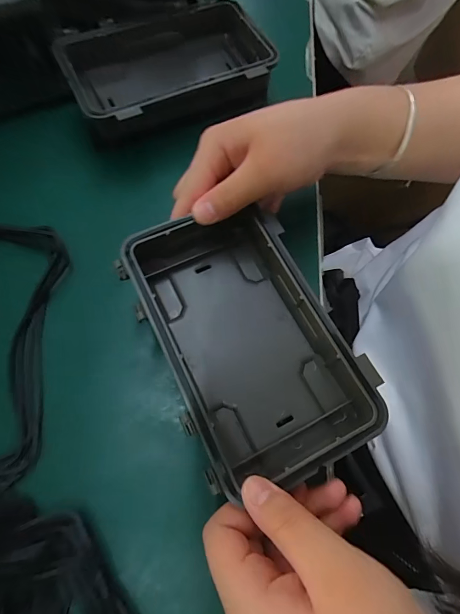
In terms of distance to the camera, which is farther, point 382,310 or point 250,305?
point 382,310

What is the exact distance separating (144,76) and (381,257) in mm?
287

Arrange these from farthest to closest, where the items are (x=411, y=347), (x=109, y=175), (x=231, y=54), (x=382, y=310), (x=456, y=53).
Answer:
(x=456, y=53) → (x=231, y=54) → (x=109, y=175) → (x=382, y=310) → (x=411, y=347)

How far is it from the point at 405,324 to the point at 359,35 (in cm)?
65.3

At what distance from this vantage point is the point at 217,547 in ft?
0.513

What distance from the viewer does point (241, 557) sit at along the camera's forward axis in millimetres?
152

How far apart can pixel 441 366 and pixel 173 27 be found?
361mm

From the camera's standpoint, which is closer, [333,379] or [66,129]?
[333,379]

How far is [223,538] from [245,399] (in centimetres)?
7.8

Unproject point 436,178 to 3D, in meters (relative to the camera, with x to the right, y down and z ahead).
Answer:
(0.174, -0.109, 0.293)

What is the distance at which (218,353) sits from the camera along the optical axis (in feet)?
0.753

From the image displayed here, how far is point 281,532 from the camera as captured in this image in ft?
0.487

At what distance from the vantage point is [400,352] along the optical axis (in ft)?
0.815

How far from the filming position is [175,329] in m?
0.233

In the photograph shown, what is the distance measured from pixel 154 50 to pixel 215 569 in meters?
0.395

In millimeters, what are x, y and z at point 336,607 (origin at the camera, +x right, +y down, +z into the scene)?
(39, 109, 126)

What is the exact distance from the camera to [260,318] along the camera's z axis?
239 mm

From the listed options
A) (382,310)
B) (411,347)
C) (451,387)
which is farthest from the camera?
(382,310)

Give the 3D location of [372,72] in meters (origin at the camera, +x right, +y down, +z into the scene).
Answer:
(0.283, -0.465, 0.690)

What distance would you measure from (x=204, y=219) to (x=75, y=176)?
0.483ft

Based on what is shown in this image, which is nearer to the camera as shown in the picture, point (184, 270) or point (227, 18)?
point (184, 270)

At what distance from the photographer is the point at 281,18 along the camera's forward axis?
0.490 metres

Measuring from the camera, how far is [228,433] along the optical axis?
0.209 metres
